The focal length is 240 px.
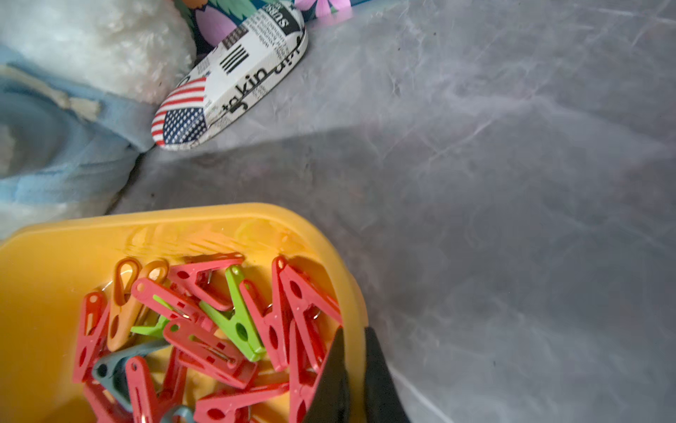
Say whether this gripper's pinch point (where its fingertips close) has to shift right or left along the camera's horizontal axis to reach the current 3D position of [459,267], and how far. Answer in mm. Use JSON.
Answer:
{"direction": "right", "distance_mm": 69}

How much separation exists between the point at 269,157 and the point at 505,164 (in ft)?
0.584

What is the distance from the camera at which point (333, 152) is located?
0.190m

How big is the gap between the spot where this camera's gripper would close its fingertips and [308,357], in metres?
0.045

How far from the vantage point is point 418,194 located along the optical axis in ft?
0.542

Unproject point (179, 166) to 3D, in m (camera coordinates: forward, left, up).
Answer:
(0.230, 0.164, 0.036)

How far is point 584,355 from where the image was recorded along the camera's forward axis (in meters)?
0.123

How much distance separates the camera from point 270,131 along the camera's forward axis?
0.212m

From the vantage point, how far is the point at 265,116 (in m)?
0.217

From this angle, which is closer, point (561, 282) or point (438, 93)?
point (561, 282)

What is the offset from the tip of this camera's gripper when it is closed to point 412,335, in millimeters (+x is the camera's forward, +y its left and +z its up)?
(50, -39, -23)

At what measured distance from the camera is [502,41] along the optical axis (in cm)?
17.8

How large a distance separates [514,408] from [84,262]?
0.264 meters

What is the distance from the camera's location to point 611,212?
0.442 feet

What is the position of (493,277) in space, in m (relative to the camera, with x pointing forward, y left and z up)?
(0.142, -0.087, -0.040)

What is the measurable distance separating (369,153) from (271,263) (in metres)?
0.102

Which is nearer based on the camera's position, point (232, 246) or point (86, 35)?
point (232, 246)

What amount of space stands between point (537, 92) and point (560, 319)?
135 millimetres

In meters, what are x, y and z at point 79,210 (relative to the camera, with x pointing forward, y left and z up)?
(0.197, 0.225, -0.004)

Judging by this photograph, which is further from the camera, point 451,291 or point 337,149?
point 337,149

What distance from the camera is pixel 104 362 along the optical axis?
141 millimetres

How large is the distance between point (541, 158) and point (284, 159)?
184mm

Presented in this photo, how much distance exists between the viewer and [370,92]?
19.6 centimetres

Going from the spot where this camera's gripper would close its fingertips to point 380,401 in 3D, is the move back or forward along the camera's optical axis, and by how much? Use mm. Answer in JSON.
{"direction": "back", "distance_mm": 36}

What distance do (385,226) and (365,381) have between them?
0.107 metres
